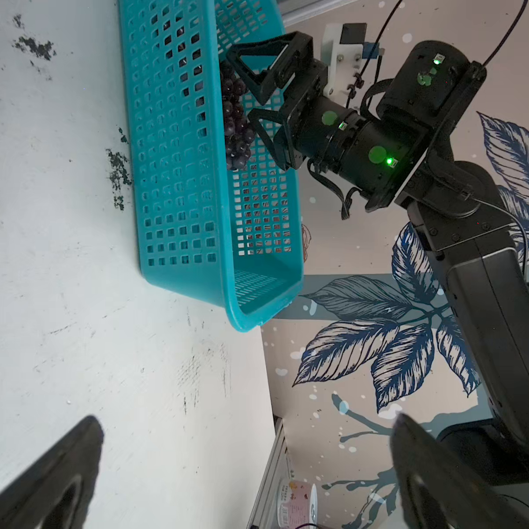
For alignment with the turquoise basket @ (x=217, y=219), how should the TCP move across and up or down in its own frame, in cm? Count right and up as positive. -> -1.8, 2.0
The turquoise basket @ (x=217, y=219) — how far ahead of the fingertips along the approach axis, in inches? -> 5.0
